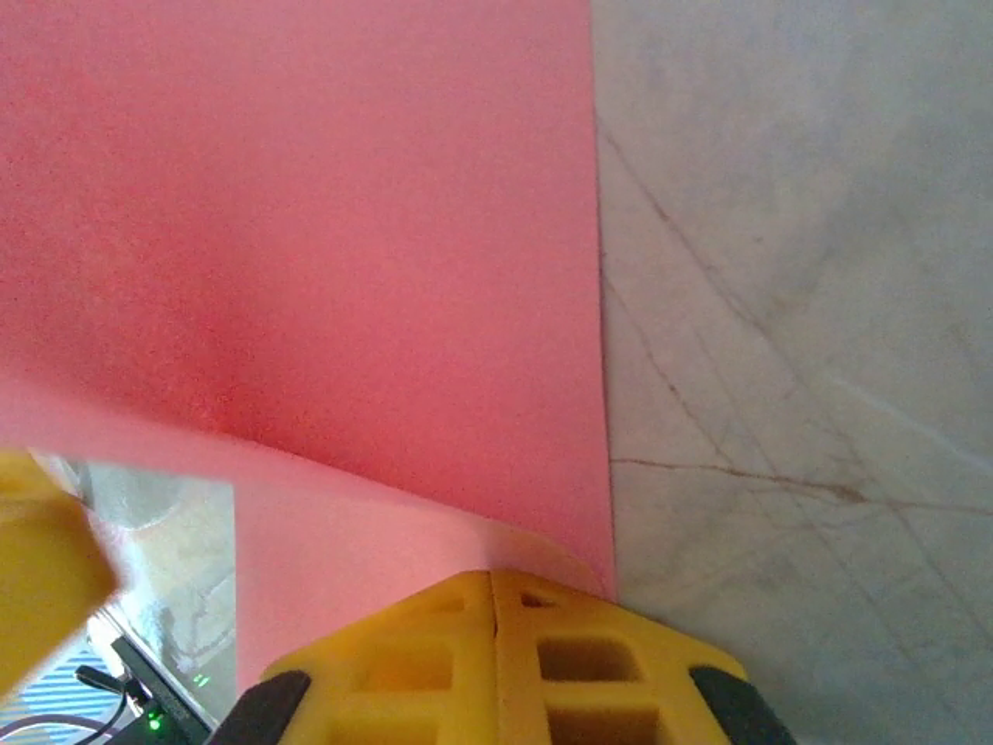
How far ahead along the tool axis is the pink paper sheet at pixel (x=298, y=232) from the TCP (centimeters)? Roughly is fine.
about 1 centimetre
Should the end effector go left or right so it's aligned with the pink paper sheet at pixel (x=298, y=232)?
left
